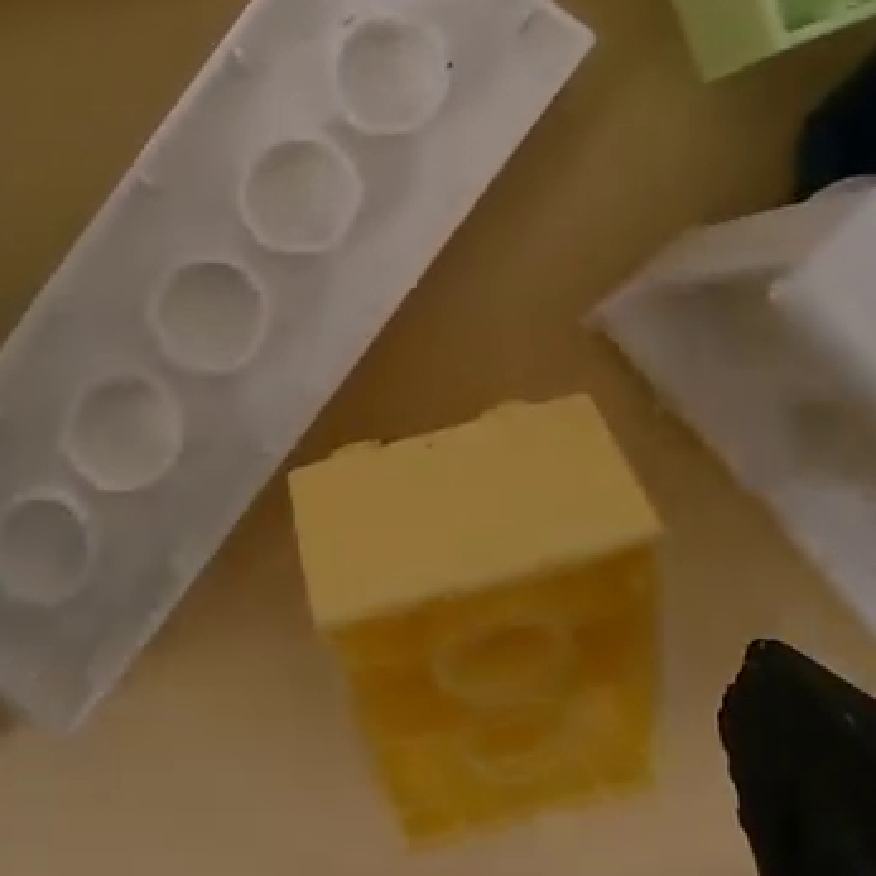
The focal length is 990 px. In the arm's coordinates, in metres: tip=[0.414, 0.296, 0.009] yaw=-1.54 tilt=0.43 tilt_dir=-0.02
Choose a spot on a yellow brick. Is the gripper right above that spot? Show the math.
Yellow brick: at (511, 670)
Where the gripper would land: (321, 692)
Error right in the image ≈ 0.019 m
Error up in the image ≈ 0.001 m
Image right, in the arm's axes = (cos(yaw), sin(yaw)) = (cos(-1.54), sin(-1.54)) = (0.031, -1.000)
Image up, in the arm's axes = (-sin(yaw), cos(yaw)) = (1.000, 0.031)
Move = error right · image right + error up · image up = 0.019 · (0.031, -1.000) + 0.001 · (1.000, 0.031) = (0.002, -0.019) m
New position = tip + move = (0.414, 0.296) + (0.002, -0.019) = (0.416, 0.277) m
Distance to move = √(0.002² + (-0.019)²) = 0.019 m
Lined up (within 0.02 m)? 0.019 < 0.02, so yes
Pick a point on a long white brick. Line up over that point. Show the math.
Long white brick: at (208, 304)
Where the gripper would land: (321, 692)
Error right in the image ≈ -0.012 m
Error up in the image ≈ 0.037 m
Image right, in the arm's axes = (cos(yaw), sin(yaw)) = (cos(-1.54), sin(-1.54)) = (0.031, -1.000)
Image up, in the arm's axes = (-sin(yaw), cos(yaw)) = (1.000, 0.031)
Move = error right · image right + error up · image up = -0.012 · (0.031, -1.000) + 0.037 · (1.000, 0.031) = (0.037, 0.013) m
New position = tip + move = (0.414, 0.296) + (0.037, 0.013) = (0.451, 0.309) m
Distance to move = √(0.037² + 0.013²) = 0.039 m
Lined up before moving (within 0.02 m)? 0.039 ≥ 0.02, so no
